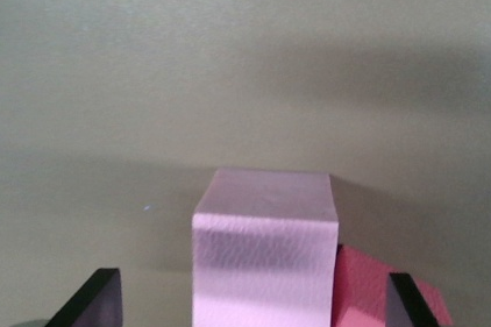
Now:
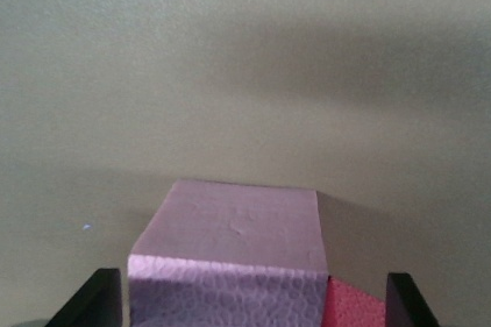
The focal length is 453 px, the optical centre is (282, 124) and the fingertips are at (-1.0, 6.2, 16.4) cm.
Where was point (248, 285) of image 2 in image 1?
[280, 234]
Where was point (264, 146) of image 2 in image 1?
[287, 139]
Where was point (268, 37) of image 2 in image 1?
[288, 54]
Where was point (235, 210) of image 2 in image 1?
[267, 186]
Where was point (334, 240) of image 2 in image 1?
[346, 214]
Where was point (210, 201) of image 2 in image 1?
[247, 181]
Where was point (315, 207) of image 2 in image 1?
[328, 185]
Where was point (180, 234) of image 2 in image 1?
[228, 201]
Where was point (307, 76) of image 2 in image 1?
[320, 84]
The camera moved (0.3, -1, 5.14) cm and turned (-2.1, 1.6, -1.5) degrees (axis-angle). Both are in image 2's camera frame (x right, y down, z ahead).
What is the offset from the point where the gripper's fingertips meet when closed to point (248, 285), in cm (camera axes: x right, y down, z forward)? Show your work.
In image 1: (280, 234)
Lens distortion: small
With the camera's turn undone = (280, 234) rotated by (2.1, -1.6, 1.5) degrees = (265, 216)
Disparity in y = 216 - 285 = -69 px
Pixels from centre = 216 - 124 = 92 px
Depth = (focal length * move down - pixels from centre * move ahead) / disparity = (453 * (-1) - 92 * 5.14) / (-69) = (-453 - 472.88) / (-69) = -925.88 / (-69) = 13.4 cm
Right of the camera = (x - centre x) * depth / focal length = (248 - 282) * 13.4 / 453 = -1.0 cm
Down from the camera = (y - centre y) * depth / focal length = (285 - 124) * 13.4 / 453 = 4.8 cm
Offset = (right, down, depth) - fingertips = (-1.0, 4.8, 13.4) - (-1.0, 6.2, 16.4) = (0.0, -1.4, -3.0) cm
Would the fingertips close on that exact spot? maybe
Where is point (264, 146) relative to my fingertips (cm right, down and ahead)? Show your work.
In image 1: (287, 139)
Lens distortion: small
With the camera's turn undone = (287, 139) rotated by (2.1, -1.6, 1.5) degrees = (274, 122)
Disparity in y = 122 - 146 = -24 px
Pixels from centre = 122 - 124 = -2 px
Depth = (focal length * move down - pixels from centre * move ahead) / disparity = (453 * (-1) - (-2) * 5.14) / (-24) = (-453 - (-10.28)) / (-24) = -442.72 / (-24) = 18.4 cm
Right of the camera = (x - centre x) * depth / focal length = (264 - 282) * 18.4 / 453 = -0.7 cm
Down from the camera = (y - centre y) * depth / focal length = (146 - 124) * 18.4 / 453 = 0.9 cm
Offset = (right, down, depth) - fingertips = (-0.7, 0.9, 18.4) - (-1.0, 6.2, 16.4) = (0.3, -5.3, 2.0) cm
Would the fingertips close on that exact spot? no
